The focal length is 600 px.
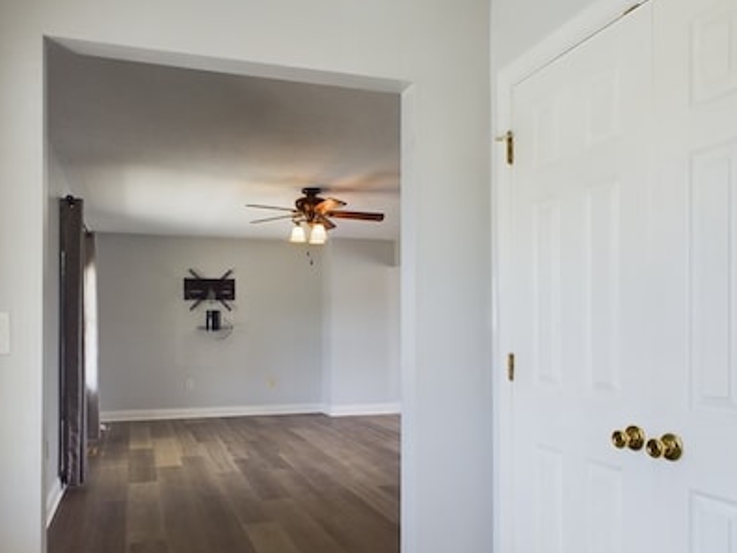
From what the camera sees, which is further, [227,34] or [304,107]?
[304,107]

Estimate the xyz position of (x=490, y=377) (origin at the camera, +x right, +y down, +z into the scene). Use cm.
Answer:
(43, 37, 216)

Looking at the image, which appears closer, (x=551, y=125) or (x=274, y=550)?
(x=551, y=125)

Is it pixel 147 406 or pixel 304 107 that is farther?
pixel 147 406

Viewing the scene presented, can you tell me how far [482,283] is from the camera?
2176 millimetres

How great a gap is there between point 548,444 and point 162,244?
680cm

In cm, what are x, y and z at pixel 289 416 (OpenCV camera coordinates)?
(-109, 192, 804)

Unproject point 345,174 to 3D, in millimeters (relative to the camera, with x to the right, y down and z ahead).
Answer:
(-197, -816, 4938)

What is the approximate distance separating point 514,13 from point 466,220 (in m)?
0.71

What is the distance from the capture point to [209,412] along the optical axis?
7844 mm

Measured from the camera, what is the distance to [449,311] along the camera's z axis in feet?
6.98

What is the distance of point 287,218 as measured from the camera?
6.55 metres

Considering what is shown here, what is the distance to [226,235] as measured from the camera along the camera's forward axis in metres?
7.86

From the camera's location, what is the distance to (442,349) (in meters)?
2.11

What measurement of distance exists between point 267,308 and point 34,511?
662 centimetres

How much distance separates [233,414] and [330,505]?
167 inches

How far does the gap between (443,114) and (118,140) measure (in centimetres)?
272

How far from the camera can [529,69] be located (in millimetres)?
2063

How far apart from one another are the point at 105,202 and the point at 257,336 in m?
2.98

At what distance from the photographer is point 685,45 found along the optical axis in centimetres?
151

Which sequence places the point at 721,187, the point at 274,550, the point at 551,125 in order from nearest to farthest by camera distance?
the point at 721,187, the point at 551,125, the point at 274,550

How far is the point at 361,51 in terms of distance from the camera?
2.10m

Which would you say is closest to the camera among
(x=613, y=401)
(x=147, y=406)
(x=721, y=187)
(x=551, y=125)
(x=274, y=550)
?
(x=721, y=187)
